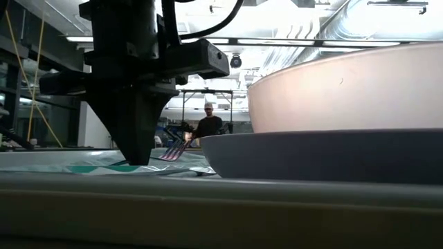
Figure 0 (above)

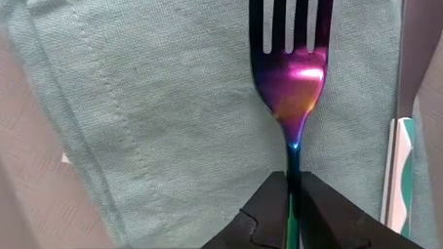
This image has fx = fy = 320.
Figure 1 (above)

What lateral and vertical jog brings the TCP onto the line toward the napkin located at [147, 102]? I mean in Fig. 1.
0.052 m left and 0.028 m up to line up with the napkin located at [147, 102].
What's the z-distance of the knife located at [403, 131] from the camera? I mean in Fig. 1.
Approximately 0.118 m.
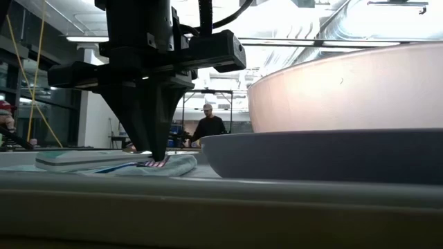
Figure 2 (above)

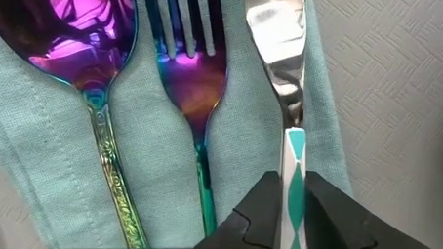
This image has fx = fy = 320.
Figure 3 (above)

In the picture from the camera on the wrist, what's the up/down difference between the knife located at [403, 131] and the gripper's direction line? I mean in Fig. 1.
Around 0.016 m up, I think.
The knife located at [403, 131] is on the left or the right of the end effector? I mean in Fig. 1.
Going by the photo, right.
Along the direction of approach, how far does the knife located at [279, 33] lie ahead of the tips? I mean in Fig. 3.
Close to 0.009 m.
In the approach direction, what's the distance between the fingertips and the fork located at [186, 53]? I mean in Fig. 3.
0.016 m more.
